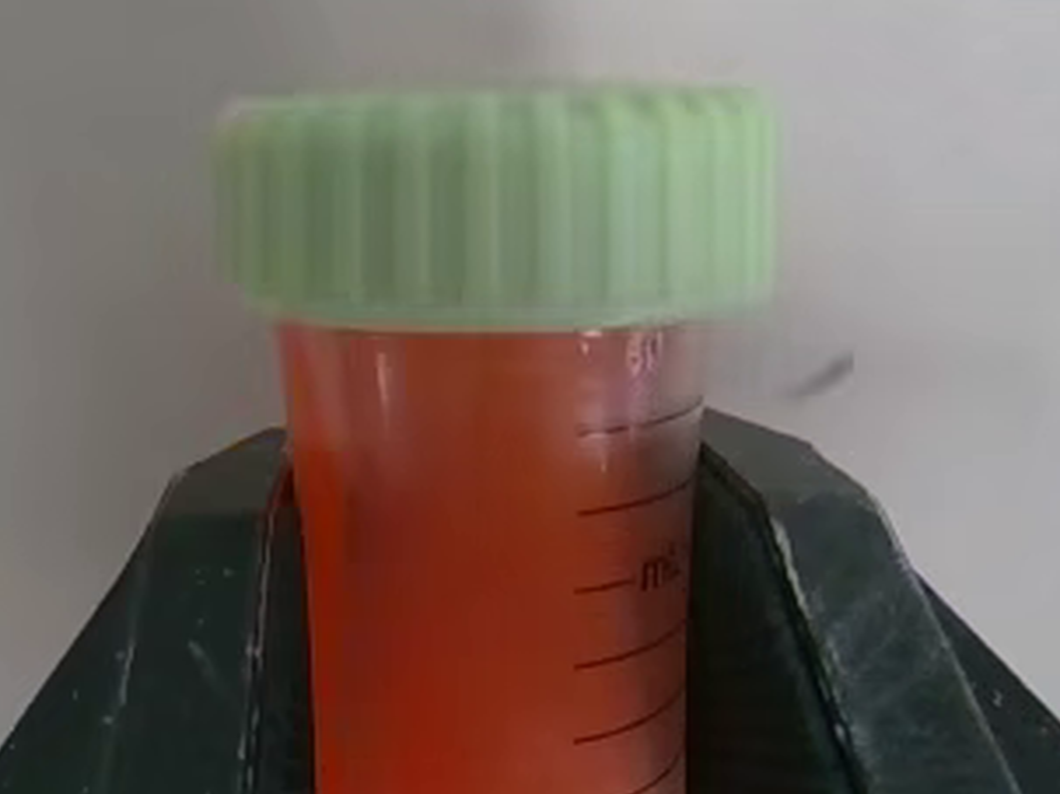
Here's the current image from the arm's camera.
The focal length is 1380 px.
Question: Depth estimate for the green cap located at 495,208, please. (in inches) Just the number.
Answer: 2.9

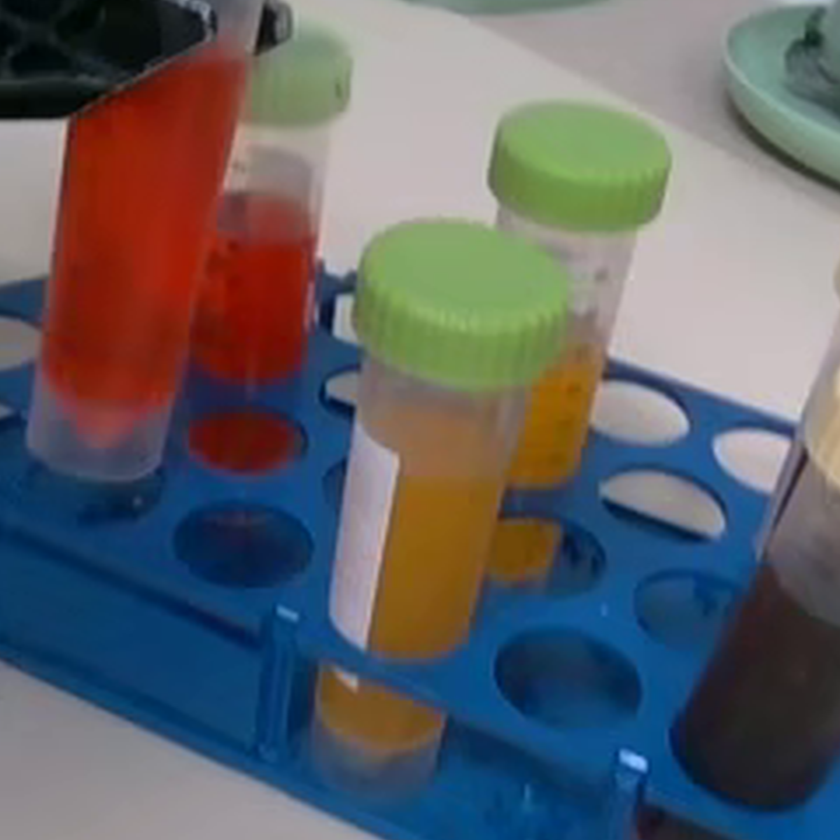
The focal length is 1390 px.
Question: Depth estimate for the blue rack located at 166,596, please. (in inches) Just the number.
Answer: 10.8

